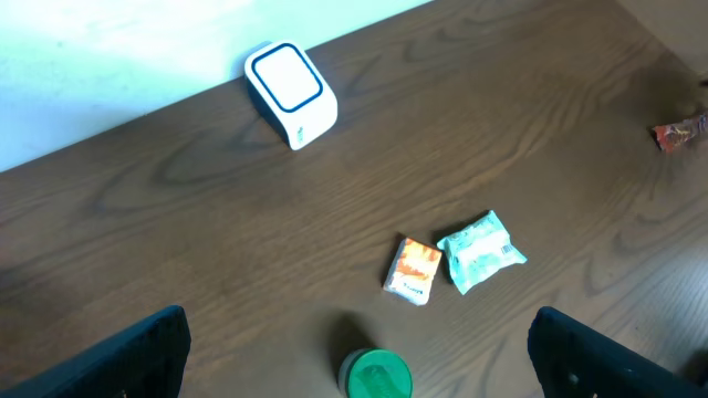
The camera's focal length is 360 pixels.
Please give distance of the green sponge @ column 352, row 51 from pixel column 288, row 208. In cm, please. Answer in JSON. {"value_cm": null}
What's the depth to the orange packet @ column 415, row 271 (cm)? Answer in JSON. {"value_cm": 45.8}
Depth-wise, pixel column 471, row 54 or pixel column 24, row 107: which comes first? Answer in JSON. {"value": "pixel column 24, row 107"}
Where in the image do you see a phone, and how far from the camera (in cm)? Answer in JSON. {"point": null, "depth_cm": null}
